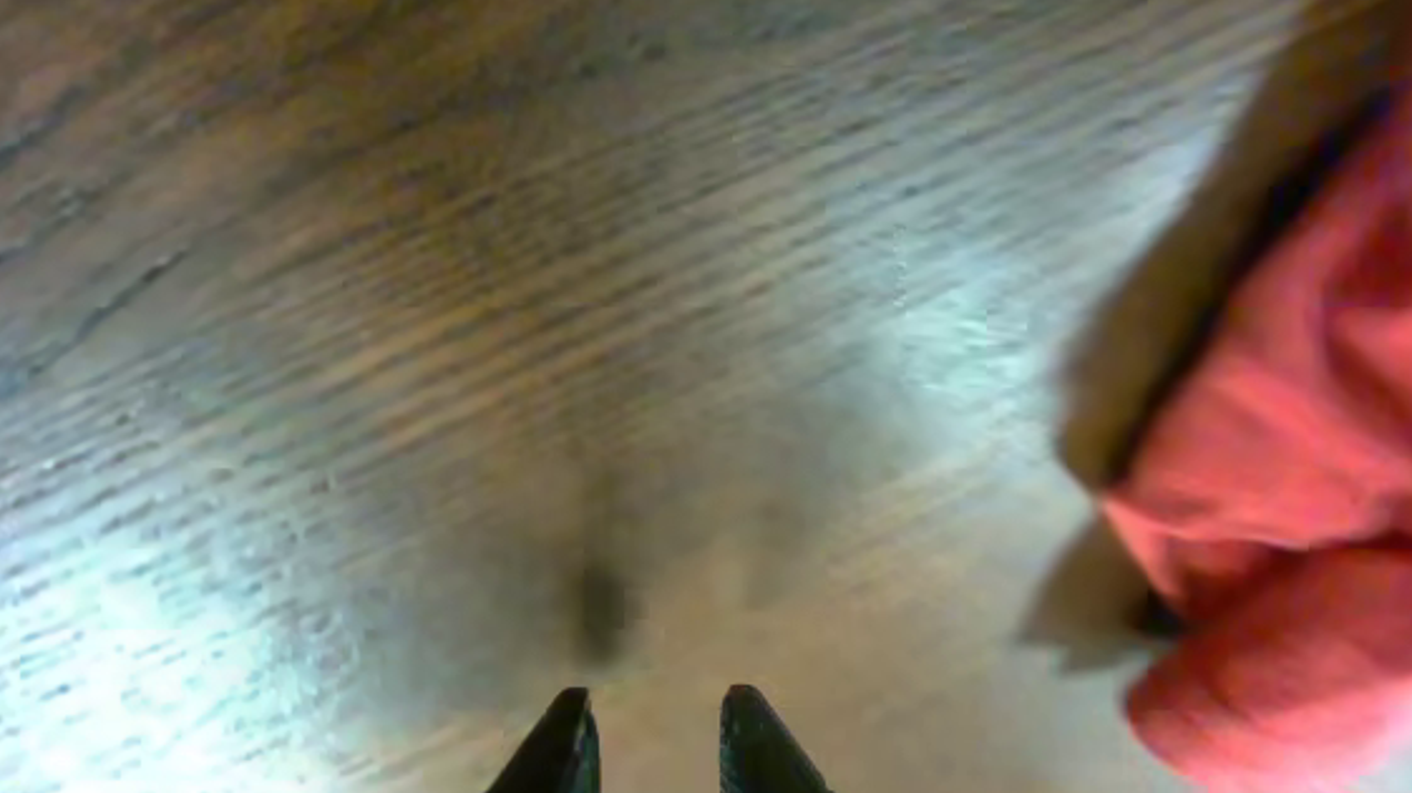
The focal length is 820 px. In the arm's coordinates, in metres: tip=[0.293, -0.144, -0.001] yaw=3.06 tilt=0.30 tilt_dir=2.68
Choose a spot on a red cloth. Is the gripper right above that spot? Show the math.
Red cloth: pixel (1287, 509)
Going straight down, the gripper lands at: (639, 667)
Offset right in the image: about 0.081 m
Offset up in the image: about 0.019 m
Image right, in the arm's axes = (cos(yaw), sin(yaw)) = (cos(3.06), sin(3.06)) = (-0.997, 0.082)
Image up, in the arm's axes = (-sin(yaw), cos(yaw)) = (-0.082, -0.997)
Move = offset right * image right + offset up * image up = 0.081 * (-0.997, 0.082) + 0.019 * (-0.082, -0.997) = (-0.082, -0.012) m
Target = tip + move = (0.293, -0.144) + (-0.082, -0.012) = (0.211, -0.156) m
Distance to move = sqrt((-0.082)^2 + (-0.012)^2) = 0.083 m
Lined up (within 0.02 m)? 0.083 >= 0.02, so no
